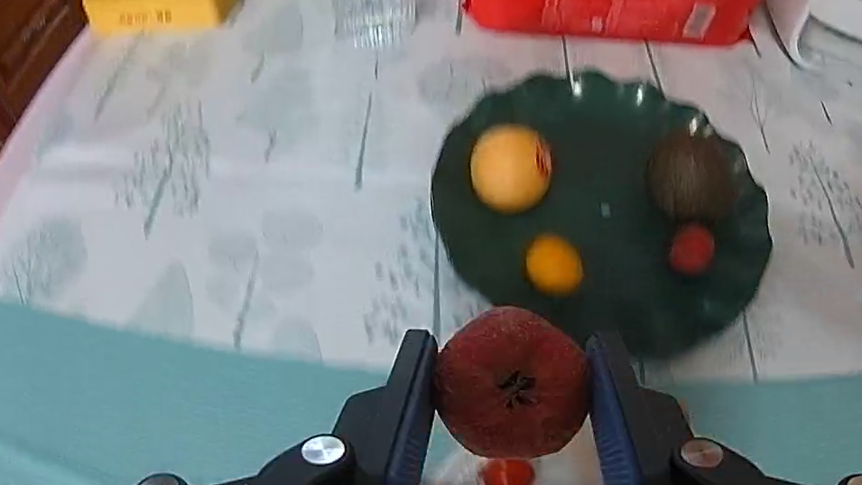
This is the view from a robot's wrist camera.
The yellow fruit at [511, 166], as compared with the small red fruit at [691, 249], is found further to the left in the image.
The brown-green fruit at [691, 173] is the target; the vertical direction the dark red apple needs to travel in the image is up.
If the robot picked up the small red fruit at [691, 249], it would carry it to the dark red apple by moving it to the left in the frame.
Carrying the brown-green fruit at [691, 173] to the yellow fruit at [511, 166] means a horizontal move to the left in the frame.
The position of the dark green plate at [597, 318], relative to the yellow fruit at [511, 166] in the camera's left/right, up/down and forward/back directions, is 0.054 m to the right, 0.095 m down and 0.013 m back.
Vertical direction in the photo, the small red fruit at [691, 249] to the yellow fruit at [511, 166]: up.
